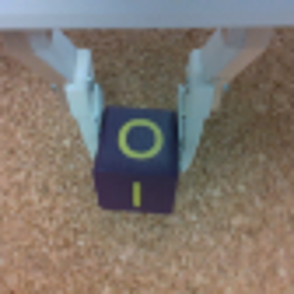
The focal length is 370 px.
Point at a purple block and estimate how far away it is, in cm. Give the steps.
Pixel: (138, 162)
Edge pixels: (96, 159), (176, 159)
Span in the image = 176 - 96 = 80 px
Actual span: about 3.5 cm
Depth = focal length * actual span / span in the image = 370 * 3.5 / 80 = 16.2 cm
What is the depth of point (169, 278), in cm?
18.2
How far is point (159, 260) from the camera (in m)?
0.185
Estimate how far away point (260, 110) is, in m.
0.209
